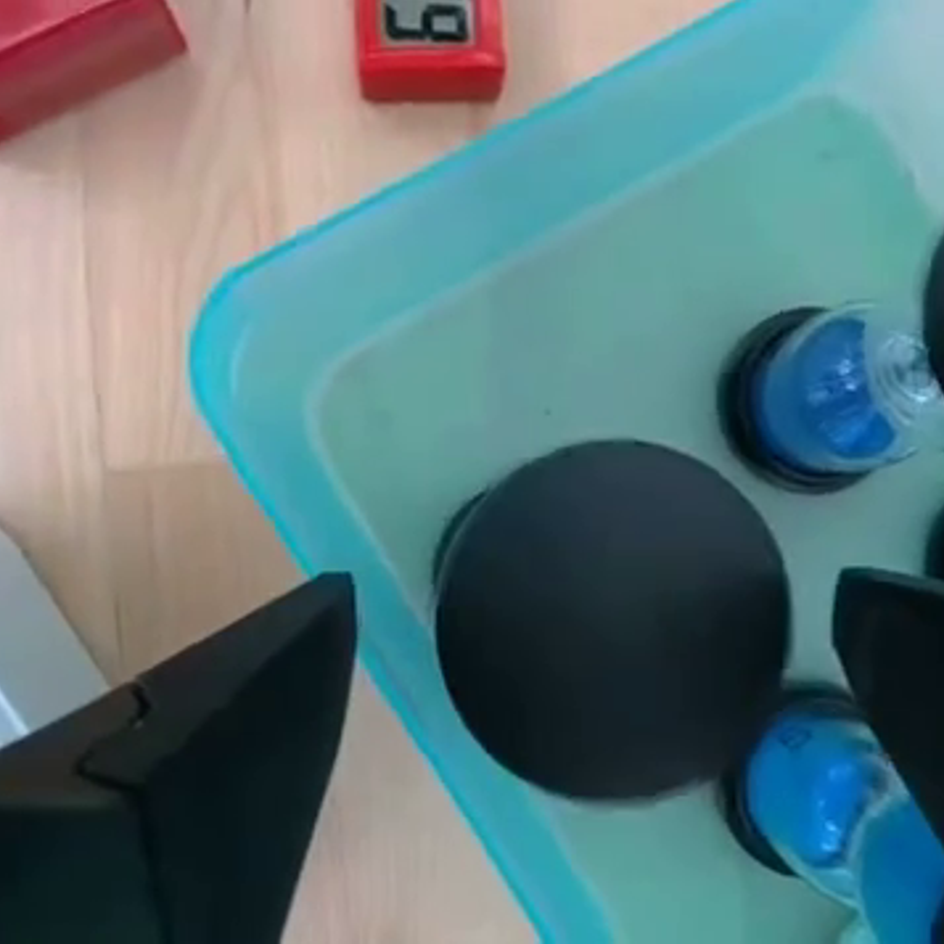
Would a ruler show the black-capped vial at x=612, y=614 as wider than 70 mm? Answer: nope
